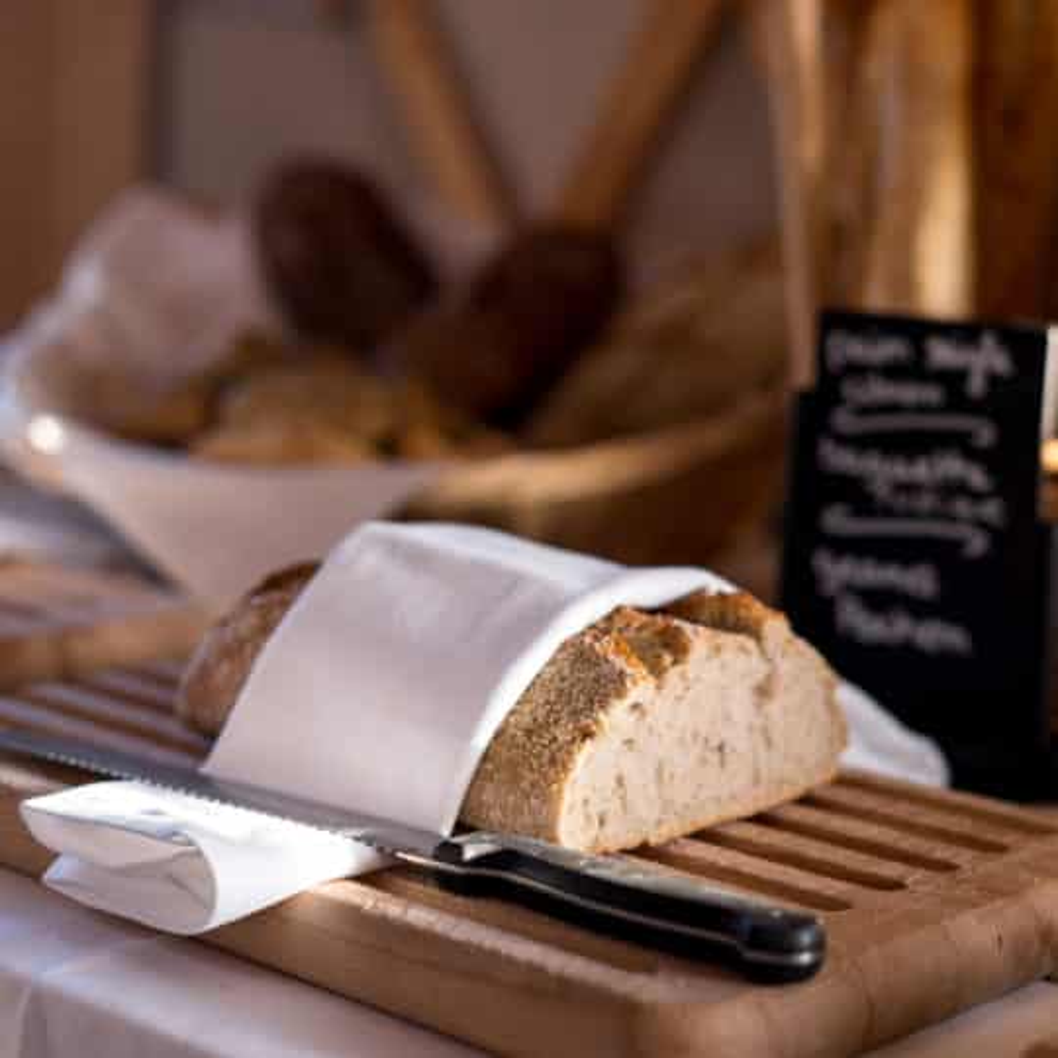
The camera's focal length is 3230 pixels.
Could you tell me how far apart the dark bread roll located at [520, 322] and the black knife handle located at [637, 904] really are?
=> ~1.08 m
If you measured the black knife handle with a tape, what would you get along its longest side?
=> ~0.11 m
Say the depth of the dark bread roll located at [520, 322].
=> ~1.93 m
